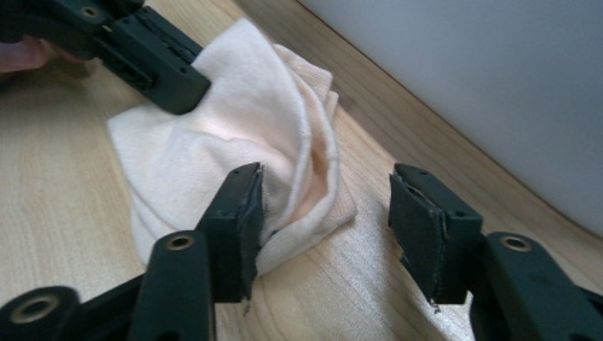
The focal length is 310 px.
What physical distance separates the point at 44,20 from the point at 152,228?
82mm

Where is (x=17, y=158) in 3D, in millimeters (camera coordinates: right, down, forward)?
(-133, -6, 144)

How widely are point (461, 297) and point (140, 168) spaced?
104 millimetres

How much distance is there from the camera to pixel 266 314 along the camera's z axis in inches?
3.96

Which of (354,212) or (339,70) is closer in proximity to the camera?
(354,212)

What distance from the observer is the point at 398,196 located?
88mm

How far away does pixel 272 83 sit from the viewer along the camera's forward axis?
0.10m

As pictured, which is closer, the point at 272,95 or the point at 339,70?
the point at 272,95

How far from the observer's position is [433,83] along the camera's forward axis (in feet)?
0.41

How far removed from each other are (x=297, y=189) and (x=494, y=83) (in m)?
0.07

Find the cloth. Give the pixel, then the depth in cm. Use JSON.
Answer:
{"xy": [235, 128], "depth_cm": 10.9}

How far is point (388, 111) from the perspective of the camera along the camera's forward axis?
0.459 feet

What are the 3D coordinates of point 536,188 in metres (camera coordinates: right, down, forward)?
(0.083, 0.006, 0.108)

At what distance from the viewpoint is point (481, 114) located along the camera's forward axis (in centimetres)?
11.1

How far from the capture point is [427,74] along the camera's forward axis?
124mm

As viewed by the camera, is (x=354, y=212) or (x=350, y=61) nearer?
(x=354, y=212)

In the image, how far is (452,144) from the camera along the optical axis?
0.13 metres

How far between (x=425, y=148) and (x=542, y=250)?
72 millimetres
